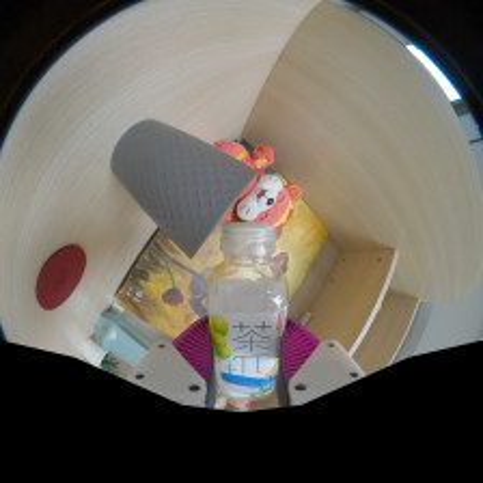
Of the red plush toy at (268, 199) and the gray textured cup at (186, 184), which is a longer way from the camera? the red plush toy
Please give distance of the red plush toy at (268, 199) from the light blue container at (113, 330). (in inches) approx. 16.5 in
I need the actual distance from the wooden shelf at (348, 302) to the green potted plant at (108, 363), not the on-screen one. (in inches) approx. 24.9 in
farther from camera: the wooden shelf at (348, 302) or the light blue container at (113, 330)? the wooden shelf
